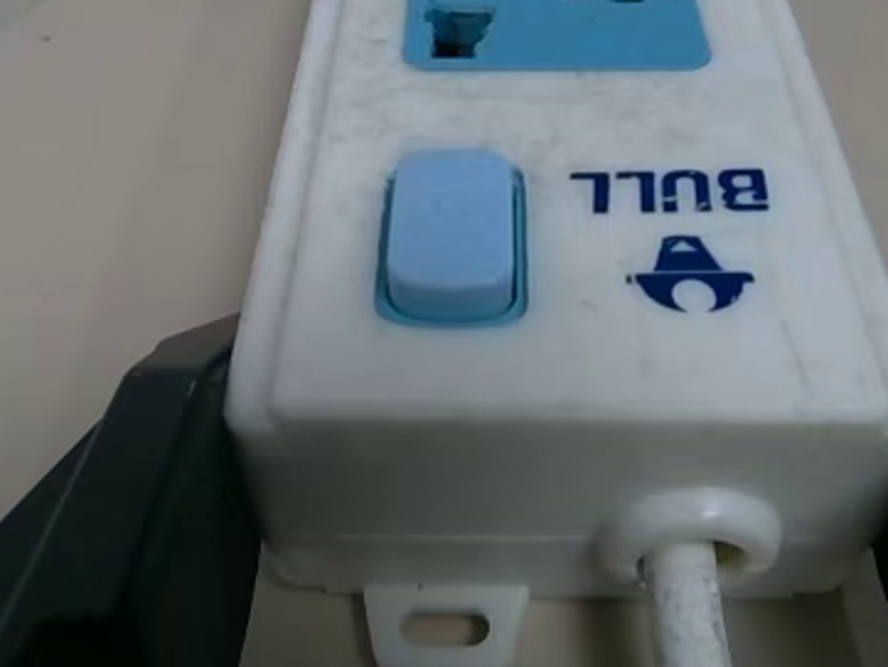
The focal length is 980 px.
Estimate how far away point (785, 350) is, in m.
0.075
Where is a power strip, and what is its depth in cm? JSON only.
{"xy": [574, 326], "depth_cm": 7.7}
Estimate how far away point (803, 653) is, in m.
0.091
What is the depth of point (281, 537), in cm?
8.4
